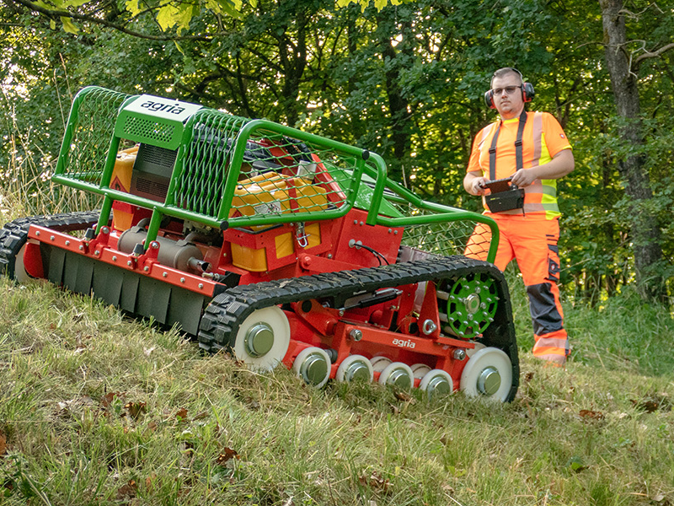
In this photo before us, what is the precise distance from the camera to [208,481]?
2.59 meters

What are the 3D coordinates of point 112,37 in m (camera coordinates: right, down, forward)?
(-3.30, -3.17, 11.57)

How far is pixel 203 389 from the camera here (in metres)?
3.41

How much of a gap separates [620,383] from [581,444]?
1.85 meters

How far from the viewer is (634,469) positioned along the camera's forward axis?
3.86 meters

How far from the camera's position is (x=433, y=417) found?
13.2 feet

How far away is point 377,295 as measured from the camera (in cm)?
446

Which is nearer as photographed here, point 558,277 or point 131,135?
point 131,135

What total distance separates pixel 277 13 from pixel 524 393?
835 centimetres

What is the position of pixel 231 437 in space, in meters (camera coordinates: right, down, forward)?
(-0.39, 0.68, 2.92)

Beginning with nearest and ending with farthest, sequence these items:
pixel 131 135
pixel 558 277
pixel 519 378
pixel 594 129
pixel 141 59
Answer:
pixel 131 135 < pixel 519 378 < pixel 558 277 < pixel 141 59 < pixel 594 129

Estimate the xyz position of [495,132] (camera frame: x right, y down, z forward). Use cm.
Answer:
(130, -98, 639)

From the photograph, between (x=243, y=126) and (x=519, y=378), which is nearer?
(x=243, y=126)

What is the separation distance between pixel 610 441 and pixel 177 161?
2.74m

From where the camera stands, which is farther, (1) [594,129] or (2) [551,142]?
(1) [594,129]

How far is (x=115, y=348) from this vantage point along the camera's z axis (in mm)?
3636

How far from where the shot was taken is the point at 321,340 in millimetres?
4266

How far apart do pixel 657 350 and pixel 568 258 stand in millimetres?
4950

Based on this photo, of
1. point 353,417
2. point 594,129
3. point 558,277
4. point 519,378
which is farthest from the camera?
point 594,129

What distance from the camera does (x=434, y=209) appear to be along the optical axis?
17.1 ft

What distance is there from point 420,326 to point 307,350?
88 centimetres

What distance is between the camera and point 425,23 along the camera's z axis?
36.1ft

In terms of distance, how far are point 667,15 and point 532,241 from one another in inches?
245
